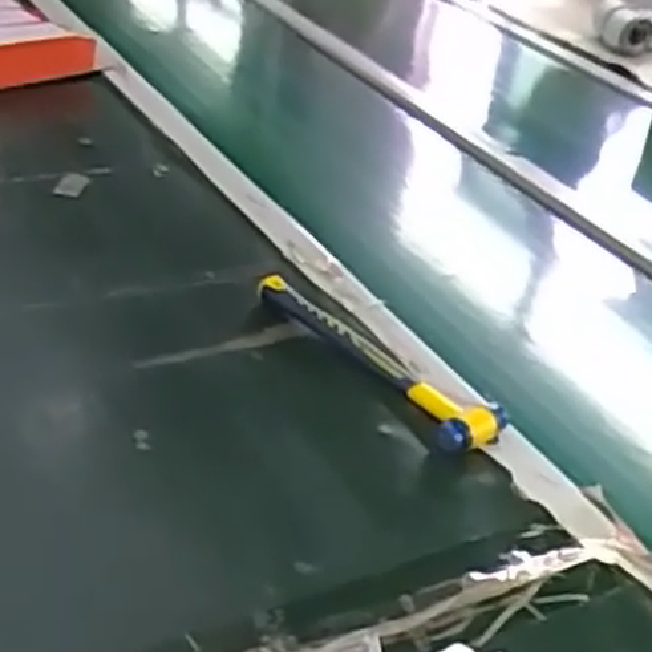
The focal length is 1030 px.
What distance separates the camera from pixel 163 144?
1.143 meters

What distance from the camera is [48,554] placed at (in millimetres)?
626

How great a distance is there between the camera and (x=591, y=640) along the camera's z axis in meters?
0.588

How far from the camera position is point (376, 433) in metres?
0.738

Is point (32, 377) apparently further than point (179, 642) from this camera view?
Yes

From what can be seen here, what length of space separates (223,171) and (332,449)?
462mm

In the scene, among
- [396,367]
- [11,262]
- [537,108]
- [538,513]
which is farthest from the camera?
[537,108]

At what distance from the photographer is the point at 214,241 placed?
3.173 ft

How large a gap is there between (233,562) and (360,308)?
1.075ft

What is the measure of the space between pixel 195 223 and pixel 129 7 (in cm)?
187.5

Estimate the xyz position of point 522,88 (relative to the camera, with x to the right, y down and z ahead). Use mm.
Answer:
(390, -473, 2163)

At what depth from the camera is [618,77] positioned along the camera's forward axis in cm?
155.4

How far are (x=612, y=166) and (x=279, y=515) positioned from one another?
5.979ft

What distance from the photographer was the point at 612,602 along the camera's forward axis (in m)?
0.612

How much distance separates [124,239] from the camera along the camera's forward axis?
948 mm

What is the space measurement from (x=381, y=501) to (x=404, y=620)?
10.5 centimetres

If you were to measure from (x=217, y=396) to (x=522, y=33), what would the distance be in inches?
48.29

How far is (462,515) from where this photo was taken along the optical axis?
2.246ft

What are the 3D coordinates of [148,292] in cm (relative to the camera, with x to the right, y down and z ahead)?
(-15.2, -2.8, 87.4)

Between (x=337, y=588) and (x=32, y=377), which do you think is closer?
(x=337, y=588)

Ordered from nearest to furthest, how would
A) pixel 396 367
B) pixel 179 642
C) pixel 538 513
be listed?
pixel 179 642
pixel 538 513
pixel 396 367

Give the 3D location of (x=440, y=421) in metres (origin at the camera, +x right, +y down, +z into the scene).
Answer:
(0.081, 0.069, 0.747)

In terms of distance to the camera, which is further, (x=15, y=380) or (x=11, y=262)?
(x=11, y=262)
